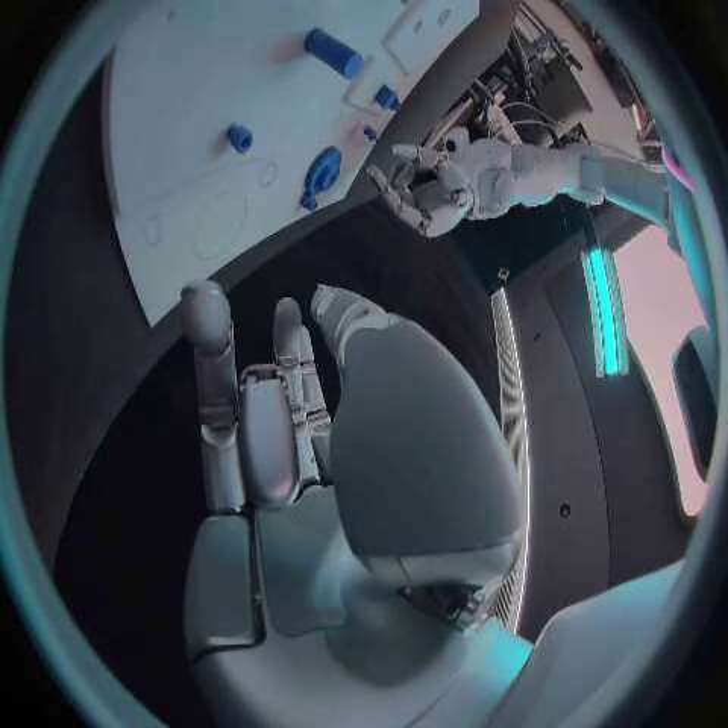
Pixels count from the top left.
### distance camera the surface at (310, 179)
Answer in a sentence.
The z-distance from the camera to the surface at (310, 179) is 8.7 inches.

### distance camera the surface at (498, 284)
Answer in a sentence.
The z-distance from the camera to the surface at (498, 284) is 98.4 inches.

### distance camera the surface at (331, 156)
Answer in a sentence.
The z-distance from the camera to the surface at (331, 156) is 8.3 inches.

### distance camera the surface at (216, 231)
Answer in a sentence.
The z-distance from the camera to the surface at (216, 231) is 6.0 inches.

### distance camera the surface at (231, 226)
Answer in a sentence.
The z-distance from the camera to the surface at (231, 226) is 6.6 inches.

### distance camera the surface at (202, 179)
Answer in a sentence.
The z-distance from the camera to the surface at (202, 179) is 3.9 inches.

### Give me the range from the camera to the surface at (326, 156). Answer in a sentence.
In camera coordinates, the surface at (326, 156) has a depth of 8.1 inches.

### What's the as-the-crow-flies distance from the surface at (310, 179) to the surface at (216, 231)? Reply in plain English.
Straight-line distance, the surface at (310, 179) to the surface at (216, 231): 5.3 inches.

